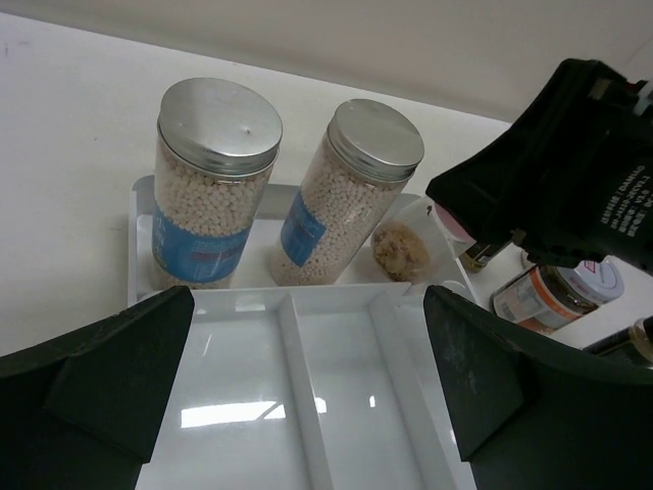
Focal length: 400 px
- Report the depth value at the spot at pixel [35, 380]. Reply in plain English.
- The scene depth at the spot at pixel [35, 380] is 7.0 cm.
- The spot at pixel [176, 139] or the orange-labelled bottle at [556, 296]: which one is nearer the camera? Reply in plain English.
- Between the orange-labelled bottle at [556, 296] and the spot at pixel [176, 139], the nearer to the camera turns out to be the spot at pixel [176, 139].
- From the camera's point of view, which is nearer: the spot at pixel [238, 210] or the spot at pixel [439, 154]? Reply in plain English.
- Depth-wise, of the spot at pixel [238, 210] and the spot at pixel [439, 154], the nearer is the spot at pixel [238, 210].
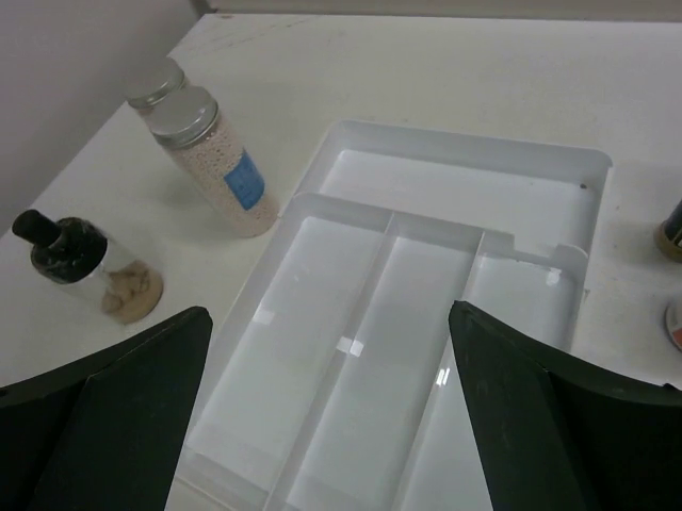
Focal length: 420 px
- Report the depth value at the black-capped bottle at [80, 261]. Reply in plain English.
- The scene depth at the black-capped bottle at [80, 261] is 35.3 cm.
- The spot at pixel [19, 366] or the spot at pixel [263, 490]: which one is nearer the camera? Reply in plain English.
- Between the spot at pixel [263, 490] and the spot at pixel [19, 366], the nearer to the camera turns out to be the spot at pixel [263, 490].
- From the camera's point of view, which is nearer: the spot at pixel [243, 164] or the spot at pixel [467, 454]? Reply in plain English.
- Depth-wise, of the spot at pixel [243, 164] and the spot at pixel [467, 454], the nearer is the spot at pixel [467, 454].
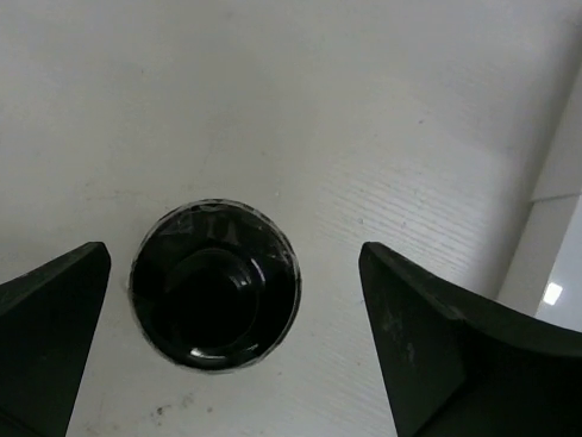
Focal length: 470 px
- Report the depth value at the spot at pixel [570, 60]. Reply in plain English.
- The scene depth at the spot at pixel [570, 60] is 29.1 cm.
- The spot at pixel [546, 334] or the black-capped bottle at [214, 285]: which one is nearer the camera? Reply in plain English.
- Between the black-capped bottle at [214, 285] and the spot at pixel [546, 334], the nearer to the camera turns out to be the spot at pixel [546, 334].
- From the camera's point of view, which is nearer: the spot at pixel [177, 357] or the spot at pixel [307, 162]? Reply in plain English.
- Depth-wise, of the spot at pixel [177, 357] and the spot at pixel [307, 162], the nearer is the spot at pixel [177, 357].
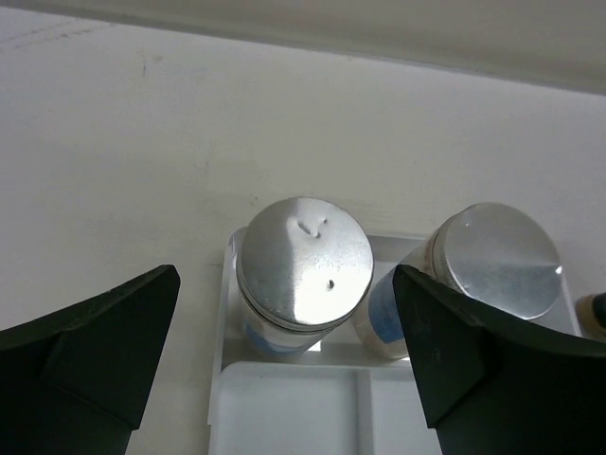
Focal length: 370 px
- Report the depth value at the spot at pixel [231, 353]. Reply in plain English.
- The scene depth at the spot at pixel [231, 353] is 24.7 cm.
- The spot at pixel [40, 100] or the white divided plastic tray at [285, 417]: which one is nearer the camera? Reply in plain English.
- Between the white divided plastic tray at [285, 417] and the spot at pixel [40, 100], the nearer to the camera turns out to be the white divided plastic tray at [285, 417].
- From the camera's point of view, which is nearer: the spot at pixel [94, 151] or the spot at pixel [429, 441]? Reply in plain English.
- Depth-wise, of the spot at pixel [94, 151] and the spot at pixel [429, 441], the nearer is the spot at pixel [429, 441].
